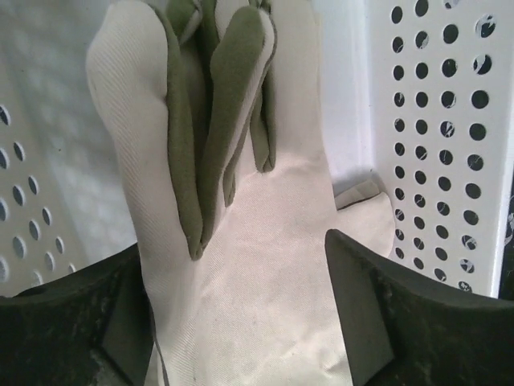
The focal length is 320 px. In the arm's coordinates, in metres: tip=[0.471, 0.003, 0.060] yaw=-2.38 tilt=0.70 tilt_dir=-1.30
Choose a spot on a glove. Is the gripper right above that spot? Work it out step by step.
Glove: pixel (233, 211)
Going straight down, the gripper lands at: (234, 220)
Gap right in the image ≈ 0.000 m
Gap up in the image ≈ 0.006 m
Image right, in the arm's axes = (cos(yaw), sin(yaw)) = (cos(-2.38), sin(-2.38)) = (-0.724, -0.690)
Image up, in the arm's axes = (-sin(yaw), cos(yaw)) = (0.690, -0.724)
Move = gap right · image right + gap up · image up = 0.000 · (-0.724, -0.690) + 0.006 · (0.690, -0.724) = (0.004, -0.004) m
New position = tip + move = (0.471, 0.003) + (0.004, -0.004) = (0.475, -0.001) m
Length of the move = √(0.004² + (-0.004)²) = 0.006 m
Lined up (within 0.02 m)? 0.006 < 0.02, so yes
